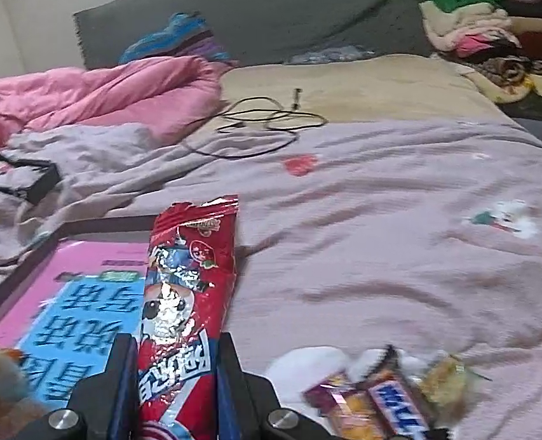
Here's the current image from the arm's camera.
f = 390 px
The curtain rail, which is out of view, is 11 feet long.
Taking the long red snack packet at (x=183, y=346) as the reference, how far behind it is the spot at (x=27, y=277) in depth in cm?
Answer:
25.9 centimetres.
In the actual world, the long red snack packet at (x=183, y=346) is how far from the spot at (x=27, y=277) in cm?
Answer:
35.3 centimetres.
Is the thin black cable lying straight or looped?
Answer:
The black cable is lying in loose loops.
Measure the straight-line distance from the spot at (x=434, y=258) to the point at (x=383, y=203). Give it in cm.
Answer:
12.5 centimetres.
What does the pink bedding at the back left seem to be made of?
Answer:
It seems to be made of soft fabric.
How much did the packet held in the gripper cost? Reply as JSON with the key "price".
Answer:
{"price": "can't tell from the photo"}
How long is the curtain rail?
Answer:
The curtain rail is 11 feet long.
